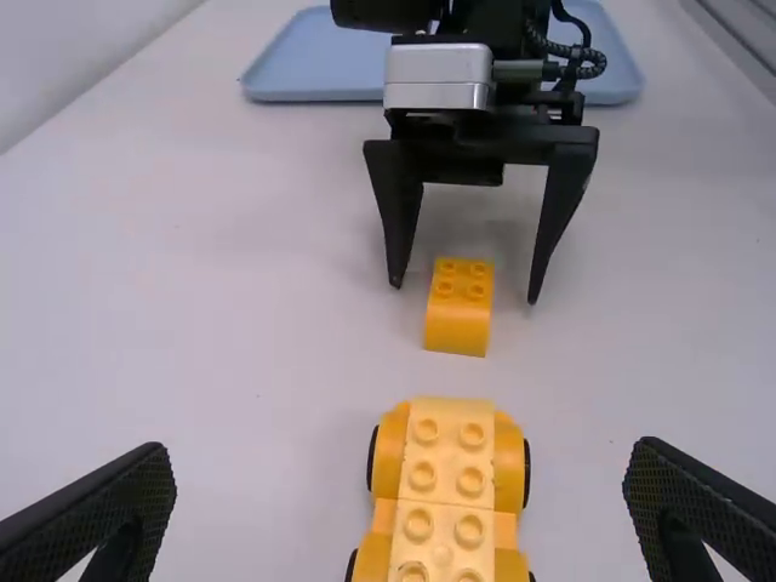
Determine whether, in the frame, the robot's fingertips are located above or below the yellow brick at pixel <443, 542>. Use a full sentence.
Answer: In the frame, the robot's fingertips are above the yellow brick at pixel <443, 542>.
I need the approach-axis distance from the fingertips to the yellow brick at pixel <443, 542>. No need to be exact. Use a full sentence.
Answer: For the fingertips to be even with the yellow brick at pixel <443, 542>, the arm must advance 0.03 meters.
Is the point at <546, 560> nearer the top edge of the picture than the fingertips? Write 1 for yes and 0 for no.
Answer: 0.
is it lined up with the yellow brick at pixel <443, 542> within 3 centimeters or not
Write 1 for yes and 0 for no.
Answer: 0
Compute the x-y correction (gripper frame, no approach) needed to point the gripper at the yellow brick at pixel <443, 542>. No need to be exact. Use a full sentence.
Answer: The in-plane displacement from the gripper axis to the yellow brick at pixel <443, 542> amounts to 0.01 meters right and 0.06 meters down.
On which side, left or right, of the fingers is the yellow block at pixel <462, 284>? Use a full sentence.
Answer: In this image, the yellow block at pixel <462, 284> sits on the gripper's right.
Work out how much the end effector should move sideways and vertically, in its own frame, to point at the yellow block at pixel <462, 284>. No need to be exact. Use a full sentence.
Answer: The in-plane displacement from the gripper axis to the yellow block at pixel <462, 284> amounts to 0.03 meters right and 0.03 meters down.
